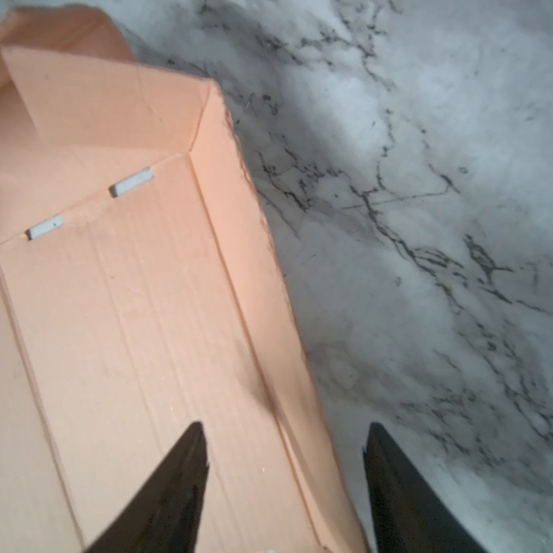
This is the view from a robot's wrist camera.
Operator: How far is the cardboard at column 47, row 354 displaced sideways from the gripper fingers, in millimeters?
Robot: left: 104mm
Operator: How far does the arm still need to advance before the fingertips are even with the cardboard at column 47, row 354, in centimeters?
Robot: 3.9cm
